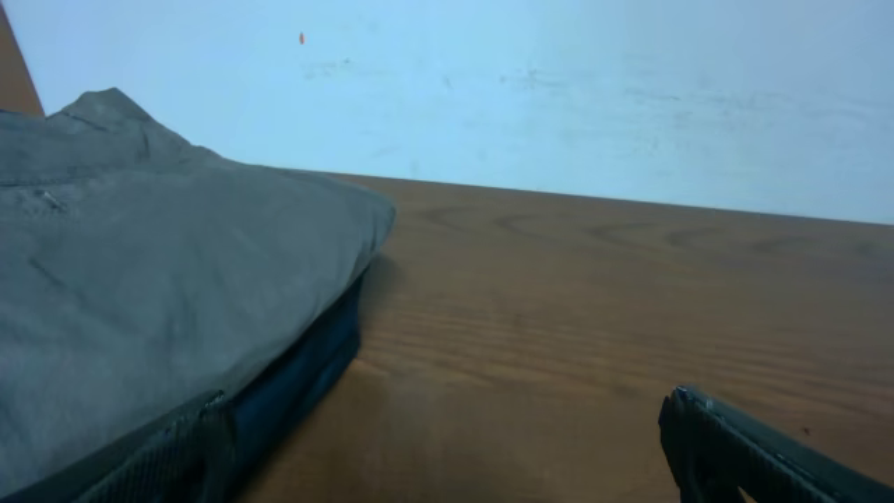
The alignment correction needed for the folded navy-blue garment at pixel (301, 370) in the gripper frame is 8.1 centimetres left and 9.4 centimetres down.
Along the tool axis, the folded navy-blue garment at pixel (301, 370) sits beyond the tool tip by 12.1 centimetres.
